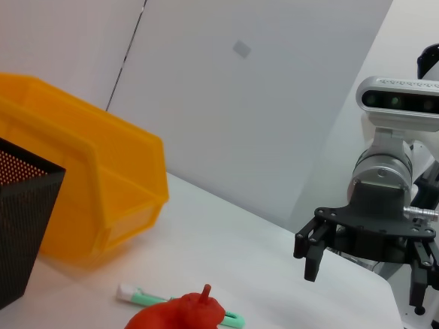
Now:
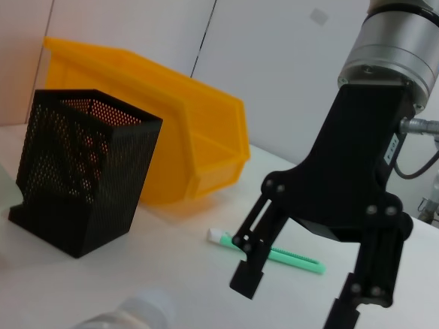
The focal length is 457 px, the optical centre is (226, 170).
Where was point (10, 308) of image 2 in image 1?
out of view
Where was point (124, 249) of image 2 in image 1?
[15, 318]
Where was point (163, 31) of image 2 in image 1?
[79, 55]
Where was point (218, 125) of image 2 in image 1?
[135, 163]
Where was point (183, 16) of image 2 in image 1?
[102, 39]
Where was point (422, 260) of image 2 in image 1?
[339, 301]
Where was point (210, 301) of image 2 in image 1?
out of view
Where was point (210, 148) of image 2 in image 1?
[125, 188]
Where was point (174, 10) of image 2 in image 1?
[92, 34]
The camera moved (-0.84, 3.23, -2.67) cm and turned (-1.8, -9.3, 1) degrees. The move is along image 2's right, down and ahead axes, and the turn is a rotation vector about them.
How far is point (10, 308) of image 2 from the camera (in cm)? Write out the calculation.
Match in image 1: out of view, so can't triangulate
Depth by eye ~ 27.7 cm
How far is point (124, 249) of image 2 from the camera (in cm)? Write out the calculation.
Match in image 1: (15, 318)
Lens distortion: small
With the camera's turn undone = (15, 318) rotated by (1.8, 9.3, -1) degrees = (103, 297)
Disparity in y = 297 - 249 = 48 px
Pixels from centre = 297 - 170 = 127 px
Depth = (focal length * move down - pixels from centre * move ahead) / disparity = (457 * 3.23 - 127 * (-2.67)) / 48 = (1476.11 - (-339.09)) / 48 = 1815.2 / 48 = 37.8 cm
